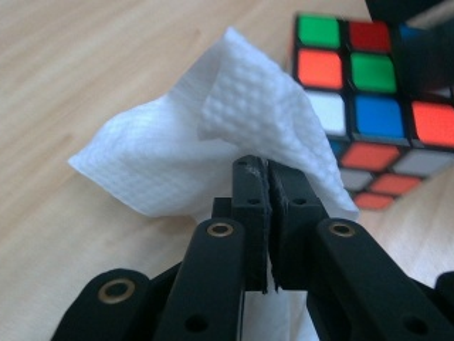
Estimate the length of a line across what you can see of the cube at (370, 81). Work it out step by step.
Real size ≈ 6.8 cm
Opposite edges: (341, 19), (419, 183)
Size in the image = √((419 - 341)² + (183 - 19)²) = 182 px
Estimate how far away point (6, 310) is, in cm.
12.3
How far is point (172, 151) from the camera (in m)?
0.094
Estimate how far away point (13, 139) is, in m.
0.156
